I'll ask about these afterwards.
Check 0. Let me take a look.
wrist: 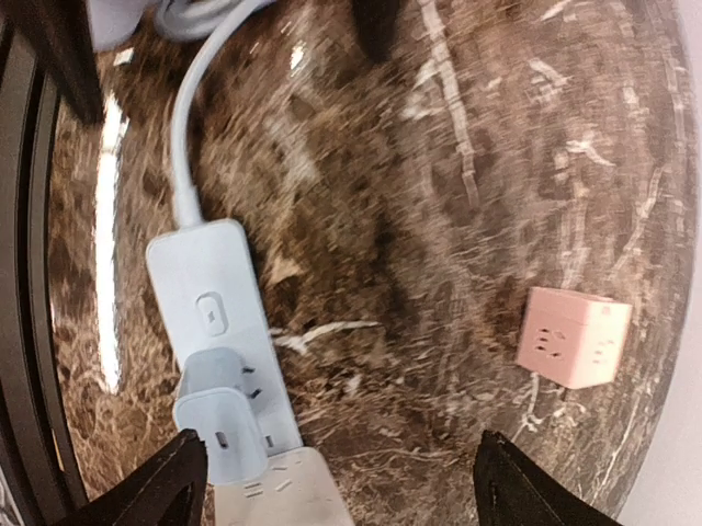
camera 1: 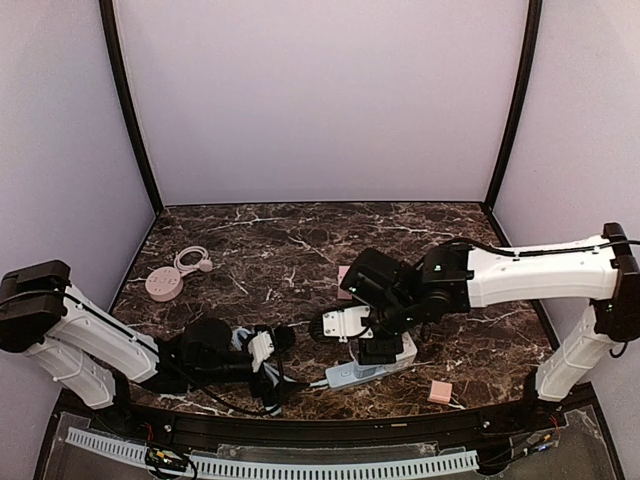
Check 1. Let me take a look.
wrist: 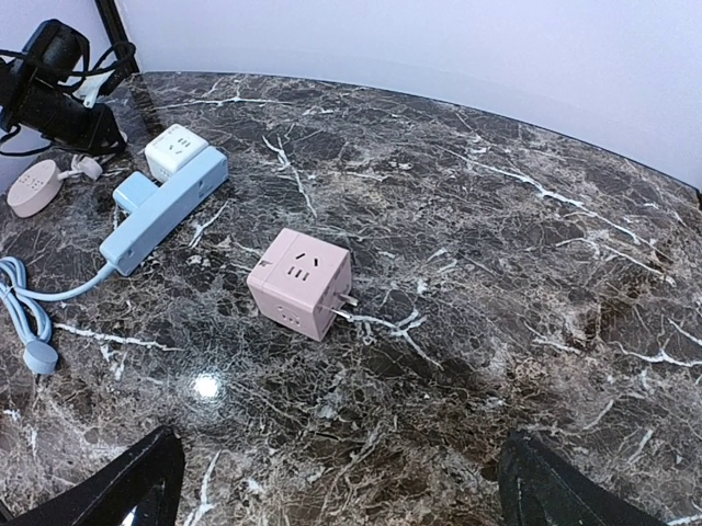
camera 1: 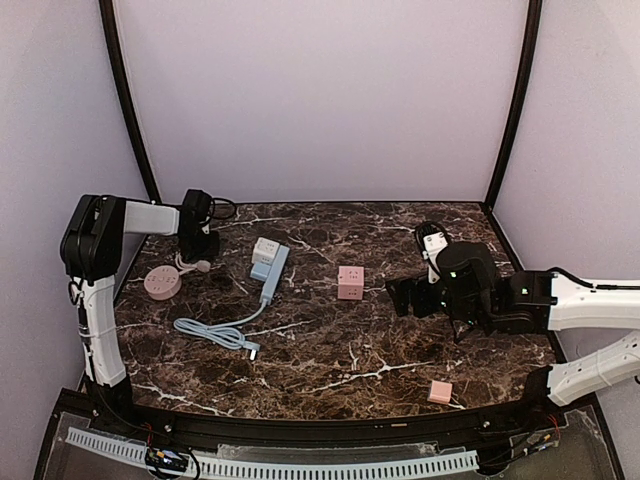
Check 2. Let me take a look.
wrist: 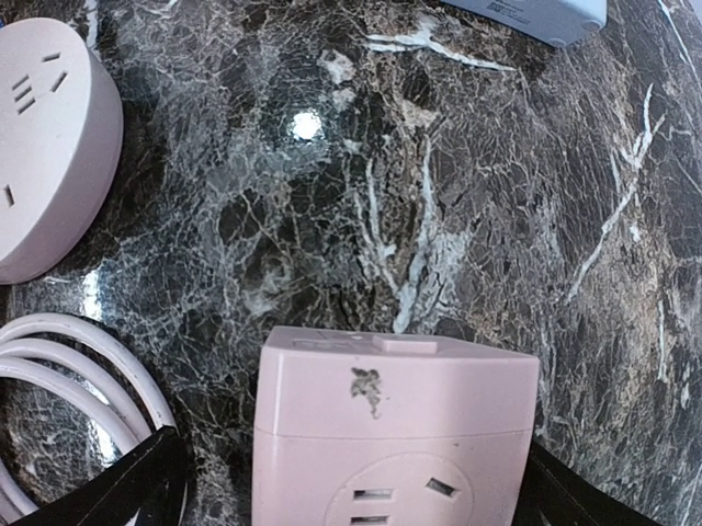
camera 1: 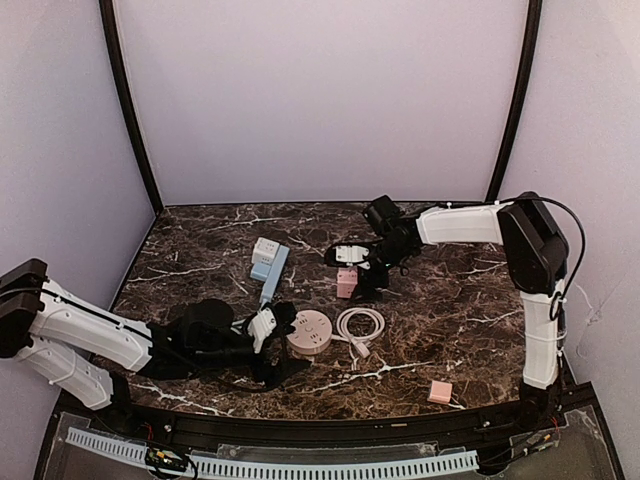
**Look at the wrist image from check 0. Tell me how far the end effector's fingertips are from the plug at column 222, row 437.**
0.052 meters

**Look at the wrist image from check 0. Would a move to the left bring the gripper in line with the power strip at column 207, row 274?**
yes

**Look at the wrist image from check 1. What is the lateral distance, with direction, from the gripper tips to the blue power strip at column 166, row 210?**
left: 0.180 meters

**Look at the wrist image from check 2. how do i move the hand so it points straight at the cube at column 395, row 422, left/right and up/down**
right: 0.010 meters / up: 0.033 meters

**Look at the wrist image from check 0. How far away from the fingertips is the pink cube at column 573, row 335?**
0.186 meters

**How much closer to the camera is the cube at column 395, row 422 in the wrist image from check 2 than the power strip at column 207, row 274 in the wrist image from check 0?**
0.088 meters

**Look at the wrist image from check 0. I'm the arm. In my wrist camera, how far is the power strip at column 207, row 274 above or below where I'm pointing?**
up: 0.018 meters

